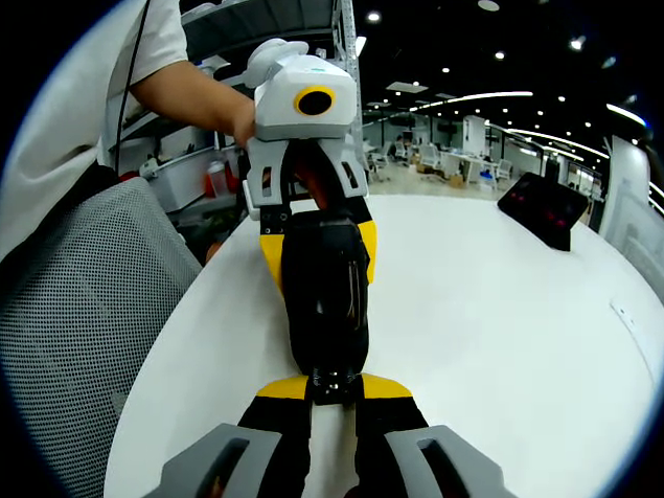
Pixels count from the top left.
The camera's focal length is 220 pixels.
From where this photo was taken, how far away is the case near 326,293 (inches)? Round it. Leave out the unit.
4
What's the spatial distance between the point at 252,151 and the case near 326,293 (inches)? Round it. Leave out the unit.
5
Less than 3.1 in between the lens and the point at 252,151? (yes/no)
No.
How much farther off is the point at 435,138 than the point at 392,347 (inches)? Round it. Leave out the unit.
192
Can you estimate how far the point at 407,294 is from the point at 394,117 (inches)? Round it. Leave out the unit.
247
